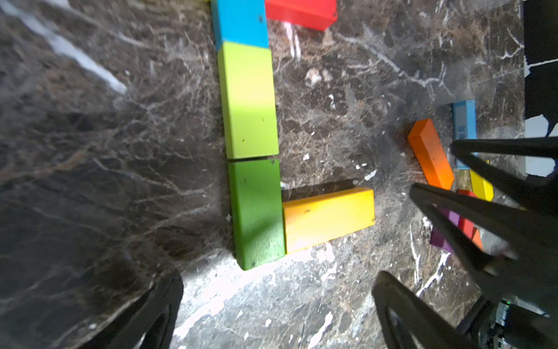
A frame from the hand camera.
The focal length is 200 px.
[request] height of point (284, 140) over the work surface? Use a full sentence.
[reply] Relative to the work surface, the height of point (284, 140) is 0.0 centimeters.
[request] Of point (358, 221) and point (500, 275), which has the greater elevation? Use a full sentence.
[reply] The one that's higher is point (500, 275).
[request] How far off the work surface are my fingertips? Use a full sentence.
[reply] To bring its tips level with the work surface, the hand must descend 3.9 centimeters.
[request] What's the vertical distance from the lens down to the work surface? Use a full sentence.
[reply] The camera is 12.2 centimeters above the work surface.
